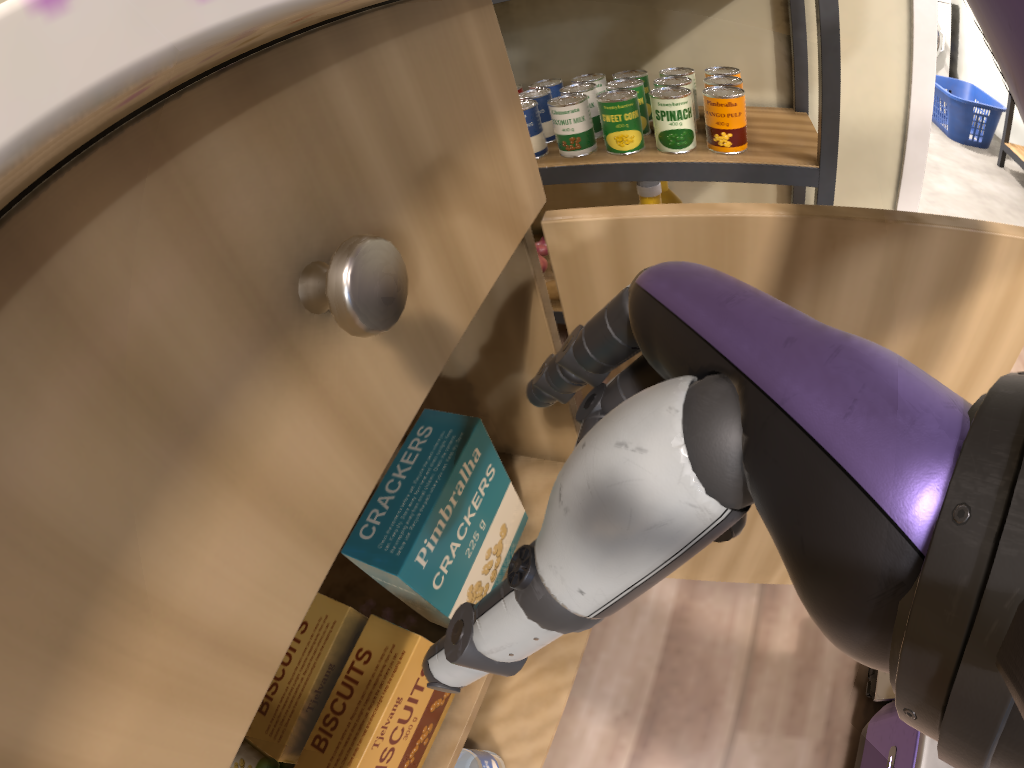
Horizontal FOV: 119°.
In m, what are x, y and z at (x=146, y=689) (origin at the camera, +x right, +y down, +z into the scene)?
(-0.102, 0.085, 0.091)

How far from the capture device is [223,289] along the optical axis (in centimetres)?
11.7

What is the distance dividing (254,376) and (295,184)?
0.060 m

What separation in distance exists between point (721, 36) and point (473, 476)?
1.044 metres

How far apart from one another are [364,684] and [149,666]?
0.857 feet

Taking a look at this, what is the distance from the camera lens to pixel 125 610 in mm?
90

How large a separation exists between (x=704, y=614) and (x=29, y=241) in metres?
0.901

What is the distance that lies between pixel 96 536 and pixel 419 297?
151mm

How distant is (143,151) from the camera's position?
8.6 cm

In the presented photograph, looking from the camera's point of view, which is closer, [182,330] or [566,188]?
[182,330]

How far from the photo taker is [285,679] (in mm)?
321

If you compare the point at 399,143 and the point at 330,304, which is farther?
the point at 399,143

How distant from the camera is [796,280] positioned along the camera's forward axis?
0.286 m

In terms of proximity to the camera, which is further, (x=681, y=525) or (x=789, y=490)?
(x=681, y=525)

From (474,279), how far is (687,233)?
0.145 m

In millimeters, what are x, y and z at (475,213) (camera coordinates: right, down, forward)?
(-18, -85, 235)

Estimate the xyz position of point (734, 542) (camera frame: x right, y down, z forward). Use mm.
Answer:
(289, 206, 572)

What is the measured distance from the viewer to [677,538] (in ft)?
0.414

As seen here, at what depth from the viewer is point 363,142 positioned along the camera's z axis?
0.158 metres

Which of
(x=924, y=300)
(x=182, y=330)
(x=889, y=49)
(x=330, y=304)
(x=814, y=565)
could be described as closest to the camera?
(x=814, y=565)

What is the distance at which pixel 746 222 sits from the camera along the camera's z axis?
268mm

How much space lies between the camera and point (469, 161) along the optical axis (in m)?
0.224

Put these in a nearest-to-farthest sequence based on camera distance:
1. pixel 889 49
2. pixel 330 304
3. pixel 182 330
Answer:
pixel 182 330 < pixel 330 304 < pixel 889 49
